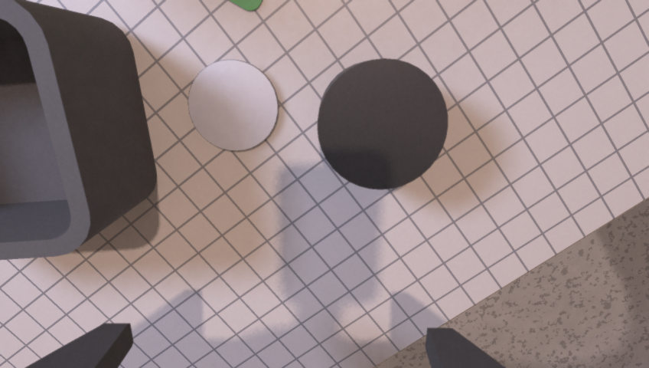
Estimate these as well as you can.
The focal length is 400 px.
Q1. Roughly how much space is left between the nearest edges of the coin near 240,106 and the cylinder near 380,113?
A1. 1 cm.

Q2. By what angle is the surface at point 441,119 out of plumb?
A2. 90°.

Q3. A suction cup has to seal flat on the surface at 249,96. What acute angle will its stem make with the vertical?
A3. 0°.

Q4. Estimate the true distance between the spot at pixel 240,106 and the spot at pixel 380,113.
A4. 4 cm.

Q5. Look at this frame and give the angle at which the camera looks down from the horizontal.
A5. 74°.

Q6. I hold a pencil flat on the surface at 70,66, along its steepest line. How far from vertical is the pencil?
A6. 0°.

